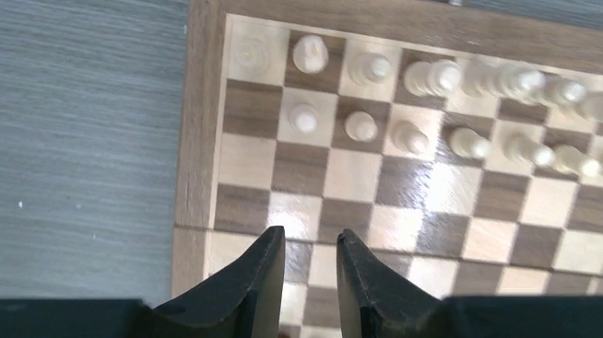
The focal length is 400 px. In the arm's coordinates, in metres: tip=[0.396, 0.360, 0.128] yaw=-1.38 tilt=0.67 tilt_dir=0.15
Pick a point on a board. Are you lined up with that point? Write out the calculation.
Board: pixel (197, 147)
Spot straight below the gripper: (305, 189)
Offset right in the image ≈ -0.060 m
Offset up in the image ≈ 0.025 m
Image right, in the arm's axes = (cos(yaw), sin(yaw)) = (cos(-1.38), sin(-1.38)) = (0.190, -0.982)
Image up, in the arm's axes = (-sin(yaw), cos(yaw)) = (0.982, 0.190)
Move = offset right · image right + offset up · image up = -0.060 · (0.190, -0.982) + 0.025 · (0.982, 0.190) = (0.013, 0.064) m
Goal = tip + move = (0.396, 0.360) + (0.013, 0.064) = (0.409, 0.424) m
Length of the move = √(0.013² + 0.064²) = 0.065 m
Lined up (within 0.02 m)? 0.065 ≥ 0.02, so no
